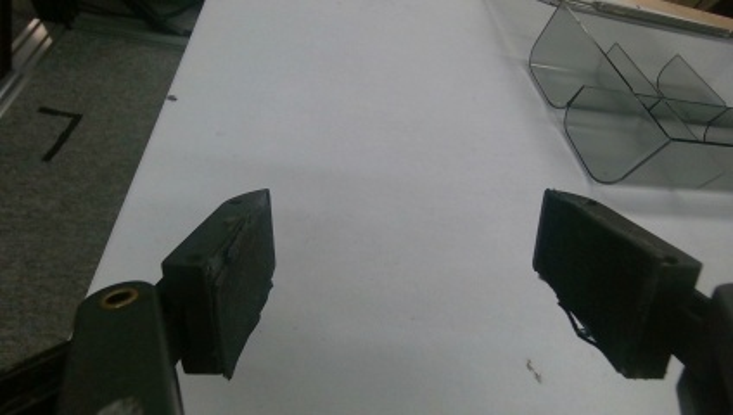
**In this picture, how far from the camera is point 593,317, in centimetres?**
7.9 centimetres.

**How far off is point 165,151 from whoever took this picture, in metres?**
0.158 metres.

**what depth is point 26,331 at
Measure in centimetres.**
71.9 centimetres.

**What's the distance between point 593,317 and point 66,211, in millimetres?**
1093 millimetres.

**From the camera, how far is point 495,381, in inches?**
5.3 inches.

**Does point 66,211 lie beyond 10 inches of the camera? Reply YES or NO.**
YES.

